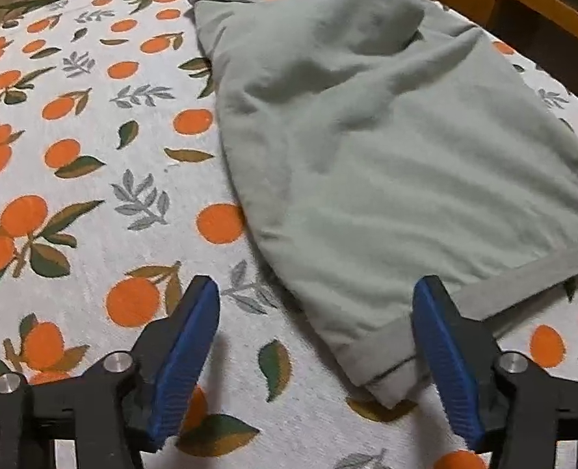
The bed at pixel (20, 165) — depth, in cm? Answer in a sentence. The distance from the camera to the bed at pixel (20, 165) is 17.3 centimeters.
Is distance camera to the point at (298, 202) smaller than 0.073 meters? no
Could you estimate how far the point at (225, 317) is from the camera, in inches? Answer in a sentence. Seen from the camera, the point at (225, 317) lies at a depth of 5.5 inches.
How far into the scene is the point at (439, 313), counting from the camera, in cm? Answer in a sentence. The distance between the lens and the point at (439, 313) is 9.6 centimeters.
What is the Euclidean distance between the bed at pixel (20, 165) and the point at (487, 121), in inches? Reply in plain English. Straight-line distance, the bed at pixel (20, 165) to the point at (487, 121): 9.8 inches.
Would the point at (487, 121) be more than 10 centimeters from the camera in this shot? yes
